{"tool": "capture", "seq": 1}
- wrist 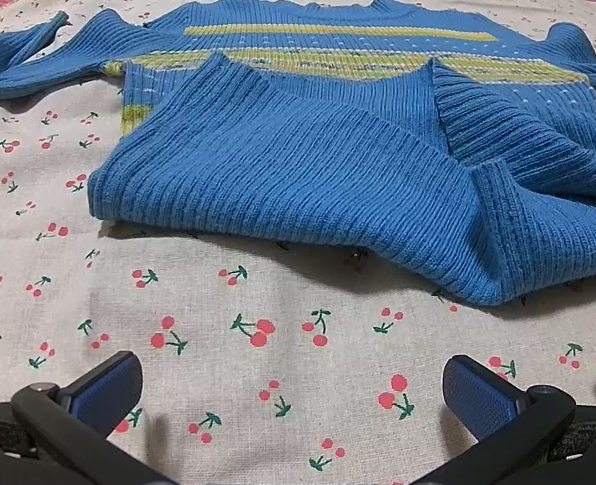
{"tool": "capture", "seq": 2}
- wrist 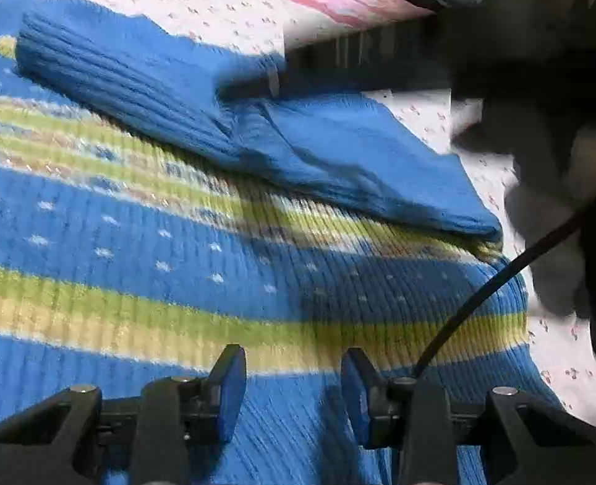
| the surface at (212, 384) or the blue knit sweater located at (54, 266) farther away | the blue knit sweater located at (54, 266) |
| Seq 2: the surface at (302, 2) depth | 591mm |
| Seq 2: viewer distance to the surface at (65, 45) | 181mm |
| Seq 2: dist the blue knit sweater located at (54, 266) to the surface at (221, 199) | 84mm |
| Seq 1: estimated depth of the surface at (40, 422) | 74mm |
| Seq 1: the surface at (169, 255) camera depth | 204mm |
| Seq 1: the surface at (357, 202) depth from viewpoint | 195mm |
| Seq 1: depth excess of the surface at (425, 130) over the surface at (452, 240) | 40mm |
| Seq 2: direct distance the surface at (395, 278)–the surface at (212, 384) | 131mm |
